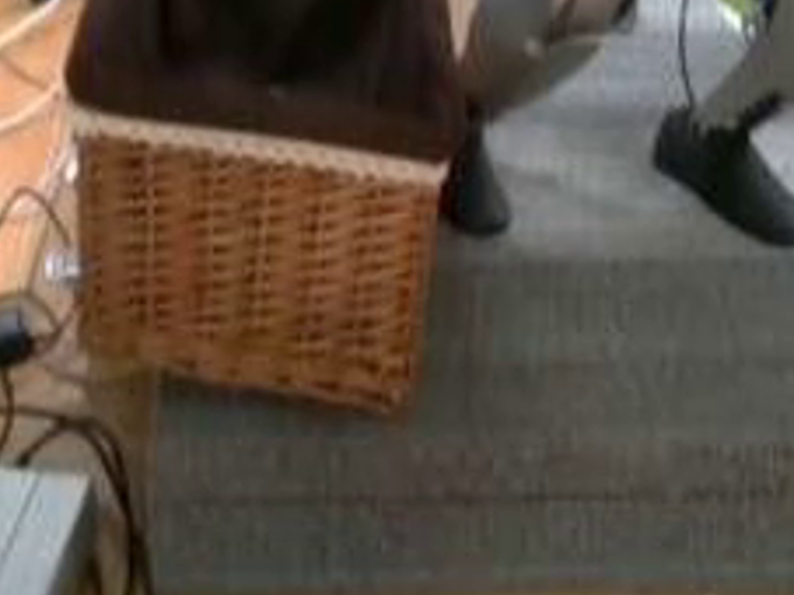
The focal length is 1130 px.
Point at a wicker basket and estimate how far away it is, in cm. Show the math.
Location: (250, 260)
Opposite edges: (81, 238), (424, 289)
Apparent size = √((424 - 81)² + (289 - 238)²) = 347 px
Physical size ≈ 28.6 cm
Depth = focal length × physical size / apparent size = 1130 × 28.6 / 347 = 93.1 cm
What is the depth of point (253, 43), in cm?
127.6
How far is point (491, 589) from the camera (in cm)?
97.7
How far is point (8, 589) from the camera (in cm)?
92.0
